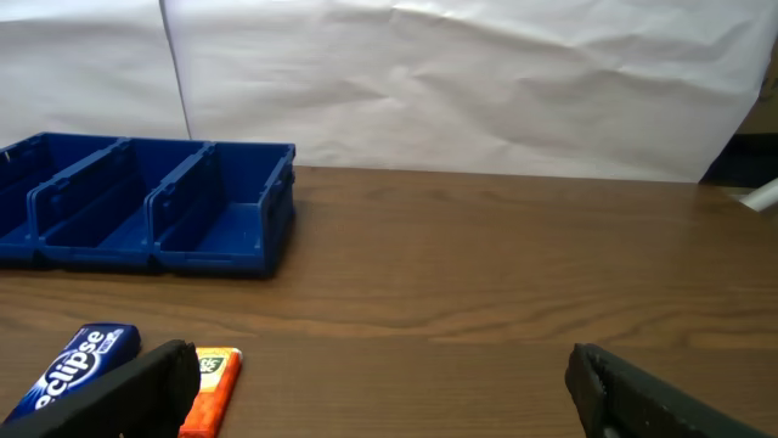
What's the approach-axis offset to the tray at (147, 201) from the fingertips (millimetres)? Just the number.

195

Report fingertip-to-orange box at (213, 370) range. Report lengths in millimetres. Just the number.

209

Relative to my gripper, is the tray at (147, 201) on the left or the right?

left

Which way to the blue pack at (79, 366) from the tool tip, left or right?

left

What's the approach distance from the fingertips to the blue pack at (79, 366) (millimetres)? Just the number.

73

